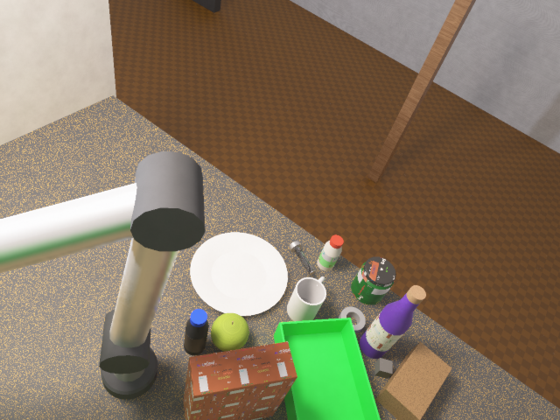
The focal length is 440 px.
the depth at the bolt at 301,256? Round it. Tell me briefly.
About 107cm from the camera.
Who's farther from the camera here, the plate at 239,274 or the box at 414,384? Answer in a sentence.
It would be the plate.
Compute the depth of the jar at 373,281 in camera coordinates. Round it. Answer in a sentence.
That's 97cm.
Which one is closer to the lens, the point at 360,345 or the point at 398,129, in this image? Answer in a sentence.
It's the point at 360,345.
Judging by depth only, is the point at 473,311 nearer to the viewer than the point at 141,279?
no
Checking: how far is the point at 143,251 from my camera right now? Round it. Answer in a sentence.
It's about 51cm away.
